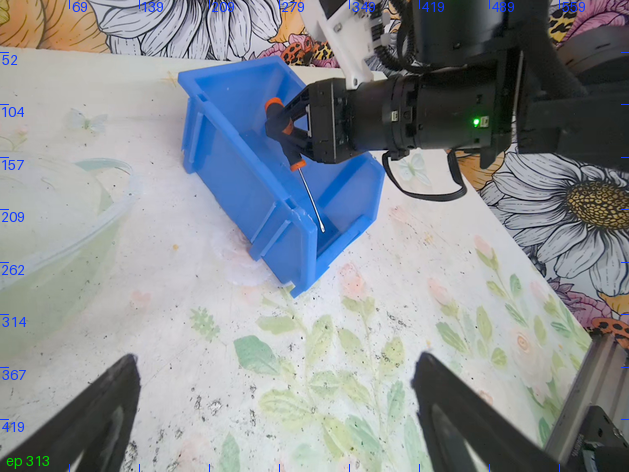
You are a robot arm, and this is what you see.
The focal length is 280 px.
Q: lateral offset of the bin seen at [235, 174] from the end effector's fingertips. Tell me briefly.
My estimate is 1.8 inches left.
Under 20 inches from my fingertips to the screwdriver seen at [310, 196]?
Yes.
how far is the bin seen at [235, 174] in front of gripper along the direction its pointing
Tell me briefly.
I'd say 9.1 inches.
